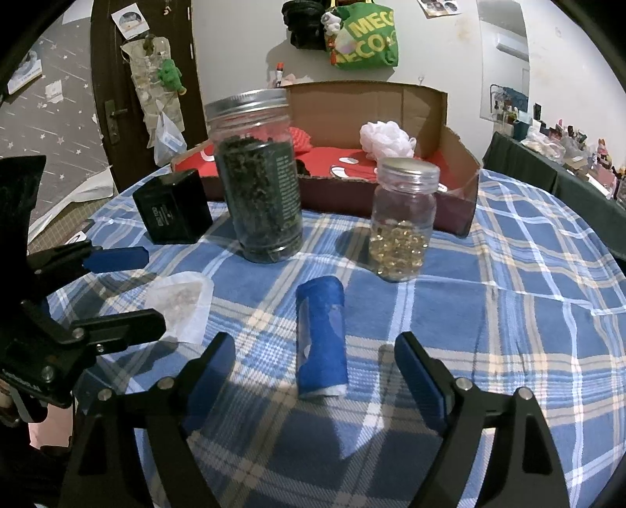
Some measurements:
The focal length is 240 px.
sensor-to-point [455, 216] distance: 18.3 centimeters.
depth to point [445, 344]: 12.1 centimeters.
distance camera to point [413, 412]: 9.5 centimeters.
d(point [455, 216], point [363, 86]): 31.2 centimeters.
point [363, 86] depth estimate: 32.3 centimeters.
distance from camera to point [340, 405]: 10.4 centimeters.
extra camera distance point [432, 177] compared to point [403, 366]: 2.2 centimeters.
